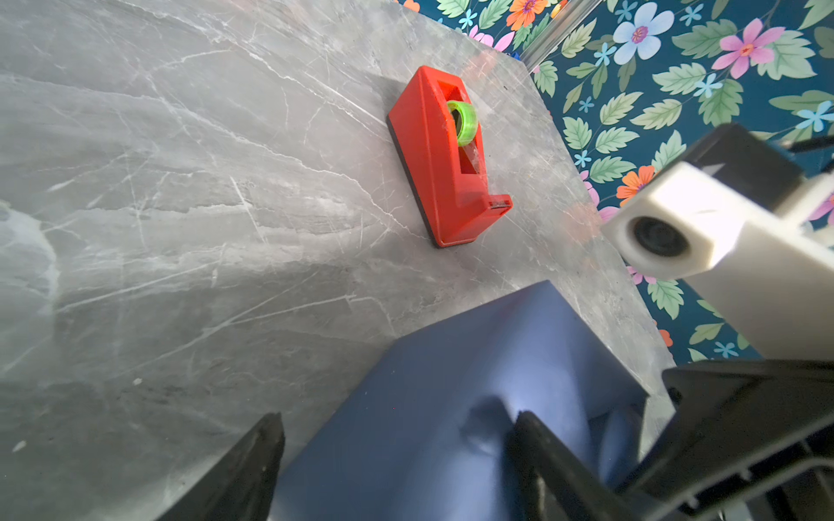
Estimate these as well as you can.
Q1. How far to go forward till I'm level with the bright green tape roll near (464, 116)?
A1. 23.2 cm

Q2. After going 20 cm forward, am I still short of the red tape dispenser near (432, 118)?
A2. Yes

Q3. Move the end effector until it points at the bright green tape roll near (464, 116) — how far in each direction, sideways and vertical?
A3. 6.3 cm to the right, 8.1 cm up

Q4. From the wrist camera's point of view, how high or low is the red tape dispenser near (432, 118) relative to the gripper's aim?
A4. 8.0 cm up

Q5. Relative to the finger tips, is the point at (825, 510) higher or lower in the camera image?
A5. Lower

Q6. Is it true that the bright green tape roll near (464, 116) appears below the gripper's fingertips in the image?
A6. No

